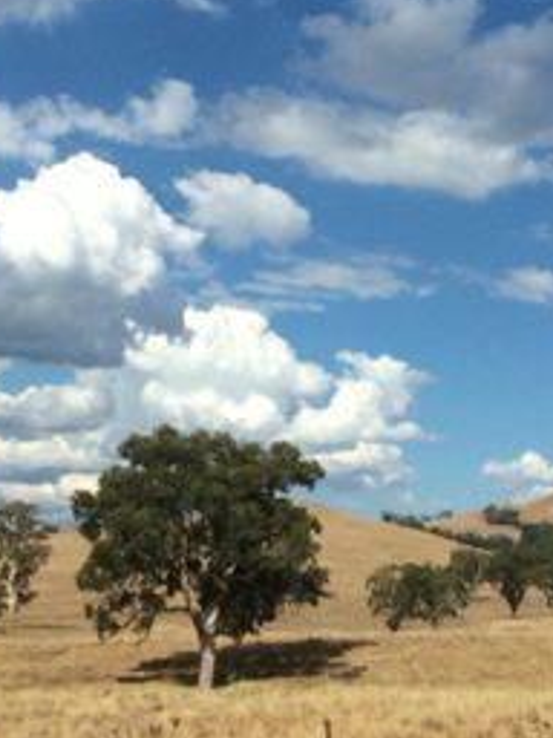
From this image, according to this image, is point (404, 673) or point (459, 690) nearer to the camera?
point (459, 690)

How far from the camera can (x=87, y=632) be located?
227 feet

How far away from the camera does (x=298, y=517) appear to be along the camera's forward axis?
46.8m

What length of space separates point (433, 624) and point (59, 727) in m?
53.8

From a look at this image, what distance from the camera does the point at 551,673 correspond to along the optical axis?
4622cm

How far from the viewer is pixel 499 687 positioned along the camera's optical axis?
42.1 metres

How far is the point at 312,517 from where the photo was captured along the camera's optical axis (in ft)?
155

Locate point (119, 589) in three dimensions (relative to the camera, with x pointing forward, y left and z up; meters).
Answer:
(45.45, 5.69, -8.04)

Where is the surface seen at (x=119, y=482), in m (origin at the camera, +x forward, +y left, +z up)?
(45.76, 5.74, -4.21)

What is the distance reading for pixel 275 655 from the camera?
52936mm

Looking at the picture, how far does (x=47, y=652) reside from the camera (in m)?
54.9

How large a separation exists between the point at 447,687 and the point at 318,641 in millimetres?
16388

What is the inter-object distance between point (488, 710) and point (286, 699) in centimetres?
729

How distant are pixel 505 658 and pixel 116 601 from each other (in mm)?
16143

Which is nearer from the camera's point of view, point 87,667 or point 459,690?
point 459,690

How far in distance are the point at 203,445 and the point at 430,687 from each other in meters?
12.4

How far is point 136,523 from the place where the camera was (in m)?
43.7

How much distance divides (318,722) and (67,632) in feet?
137

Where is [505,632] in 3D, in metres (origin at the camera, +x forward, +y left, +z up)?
(59.82, -10.91, -12.62)

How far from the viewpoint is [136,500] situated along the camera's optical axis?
4531 centimetres
